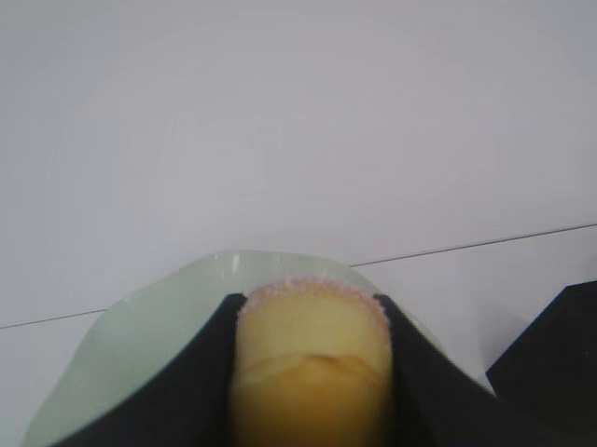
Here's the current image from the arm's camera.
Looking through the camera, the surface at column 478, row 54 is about 58.4 cm away.
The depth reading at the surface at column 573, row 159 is 45.8 cm.
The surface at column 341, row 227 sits 38.3 cm from the camera.
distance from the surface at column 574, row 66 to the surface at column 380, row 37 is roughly 24.3 cm
